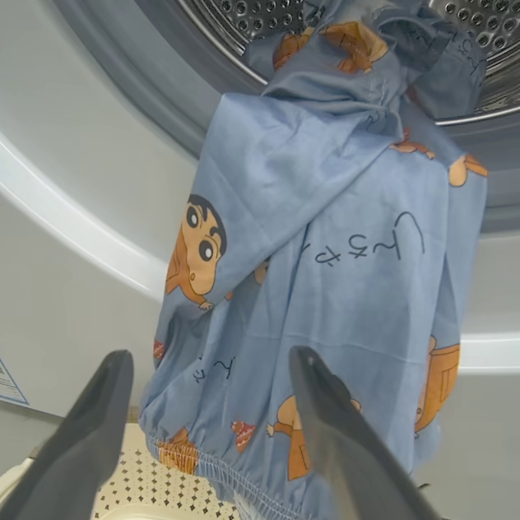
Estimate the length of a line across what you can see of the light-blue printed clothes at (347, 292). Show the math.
True size ≈ 13.3 cm
Endpoints: (170, 259), (463, 314)
Size in pixels = √((463 − 170)² + (314 − 259)²) = 298 px
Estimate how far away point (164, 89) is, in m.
0.155
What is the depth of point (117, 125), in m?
0.172
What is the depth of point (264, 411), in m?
0.193
